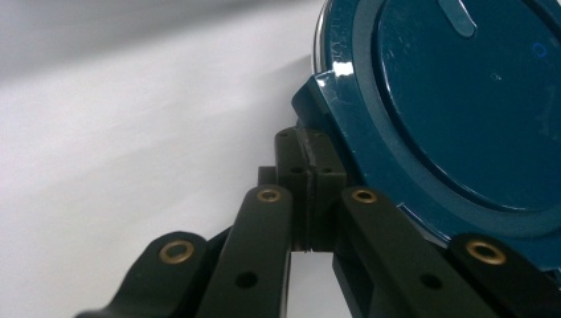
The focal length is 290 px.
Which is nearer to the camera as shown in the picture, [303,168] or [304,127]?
[303,168]

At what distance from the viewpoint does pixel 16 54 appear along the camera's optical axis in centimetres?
13.4

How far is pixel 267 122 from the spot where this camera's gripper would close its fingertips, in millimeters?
56

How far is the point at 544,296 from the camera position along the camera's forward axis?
0.166 ft

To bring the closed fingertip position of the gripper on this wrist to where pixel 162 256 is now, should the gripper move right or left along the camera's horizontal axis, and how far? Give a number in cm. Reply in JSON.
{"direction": "left", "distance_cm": 2.9}

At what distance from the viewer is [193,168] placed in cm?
14.2

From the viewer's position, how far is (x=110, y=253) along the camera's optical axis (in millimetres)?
122

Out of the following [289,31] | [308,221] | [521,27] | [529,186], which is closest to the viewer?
[308,221]

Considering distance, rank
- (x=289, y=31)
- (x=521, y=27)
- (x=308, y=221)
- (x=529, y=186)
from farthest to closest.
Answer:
(x=289, y=31) > (x=521, y=27) > (x=529, y=186) > (x=308, y=221)

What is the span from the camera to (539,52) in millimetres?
133

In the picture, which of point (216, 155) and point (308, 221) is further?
point (216, 155)

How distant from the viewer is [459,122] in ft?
0.367

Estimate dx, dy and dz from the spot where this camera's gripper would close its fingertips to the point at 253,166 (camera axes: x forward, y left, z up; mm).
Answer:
(43, 19, -8)

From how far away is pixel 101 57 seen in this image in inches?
5.69

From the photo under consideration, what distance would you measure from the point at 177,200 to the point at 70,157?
2.01 inches

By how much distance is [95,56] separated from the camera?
0.144 metres

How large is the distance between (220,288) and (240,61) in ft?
0.461

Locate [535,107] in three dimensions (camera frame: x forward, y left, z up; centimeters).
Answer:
(12.4, -11.1, 2.2)

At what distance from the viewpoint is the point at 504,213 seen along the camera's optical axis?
106 mm

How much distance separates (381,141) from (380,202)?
0.033 meters

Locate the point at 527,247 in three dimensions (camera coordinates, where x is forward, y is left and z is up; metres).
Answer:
(0.102, -0.088, -0.031)

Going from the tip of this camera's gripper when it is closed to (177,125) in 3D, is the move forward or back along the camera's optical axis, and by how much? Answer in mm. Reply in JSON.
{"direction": "forward", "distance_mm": 38}

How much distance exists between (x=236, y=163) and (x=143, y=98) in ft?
0.187

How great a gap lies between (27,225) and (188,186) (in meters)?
0.065

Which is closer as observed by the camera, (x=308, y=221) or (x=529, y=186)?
(x=308, y=221)

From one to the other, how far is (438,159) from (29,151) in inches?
6.62

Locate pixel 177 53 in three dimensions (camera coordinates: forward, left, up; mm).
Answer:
(157, 56, 58)
